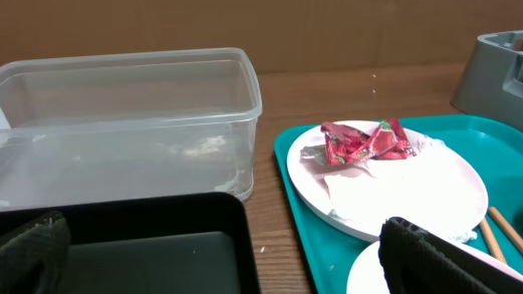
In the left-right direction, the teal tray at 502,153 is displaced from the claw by 32.9 centimetres right.
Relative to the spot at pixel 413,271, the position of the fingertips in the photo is higher.
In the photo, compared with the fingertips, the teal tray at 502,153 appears higher.
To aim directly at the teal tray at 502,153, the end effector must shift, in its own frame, down.
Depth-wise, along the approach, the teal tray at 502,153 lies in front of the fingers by 25.4 centimetres.
